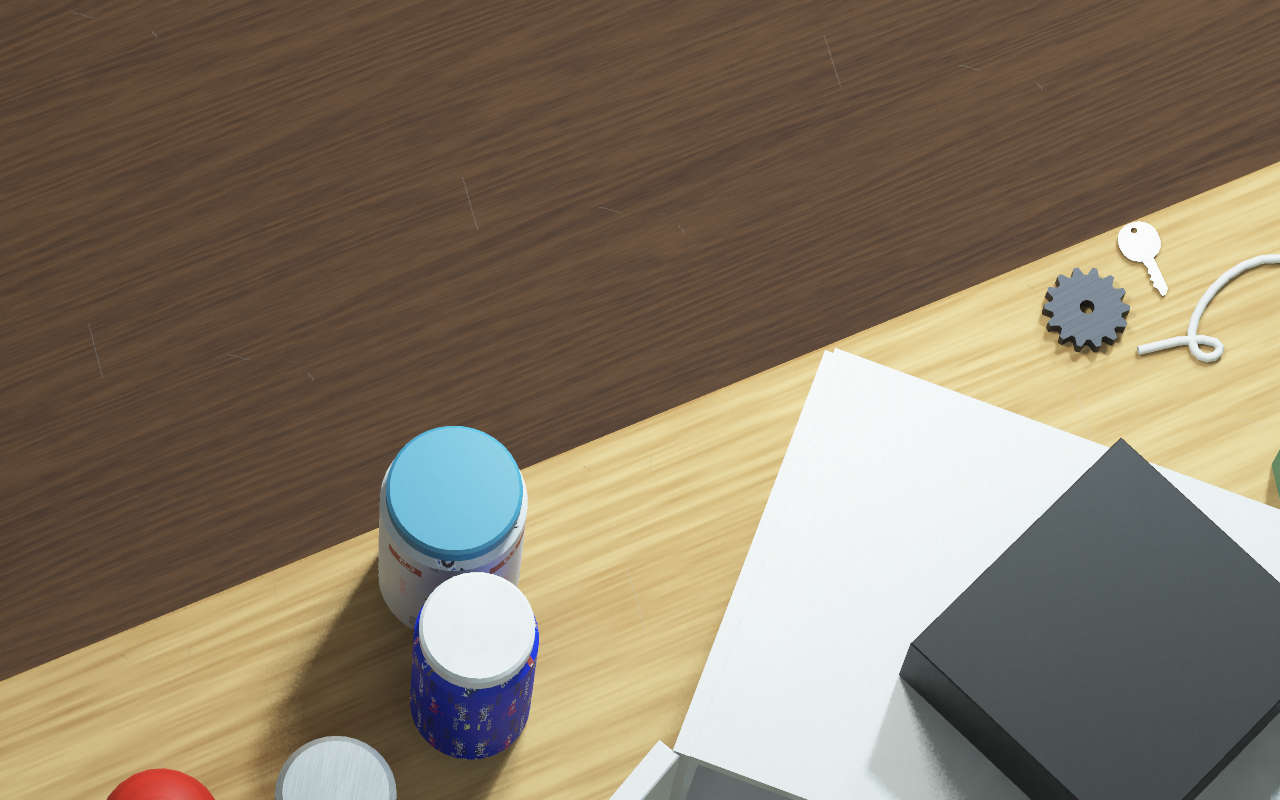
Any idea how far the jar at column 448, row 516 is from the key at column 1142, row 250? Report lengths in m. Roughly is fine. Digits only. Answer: 0.5
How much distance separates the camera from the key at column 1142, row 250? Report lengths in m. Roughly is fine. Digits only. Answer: 2.9
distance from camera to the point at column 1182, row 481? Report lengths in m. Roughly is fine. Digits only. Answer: 2.6
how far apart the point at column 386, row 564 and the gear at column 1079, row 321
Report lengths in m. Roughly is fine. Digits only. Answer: 0.5
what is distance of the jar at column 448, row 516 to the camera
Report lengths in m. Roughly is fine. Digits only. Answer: 2.6
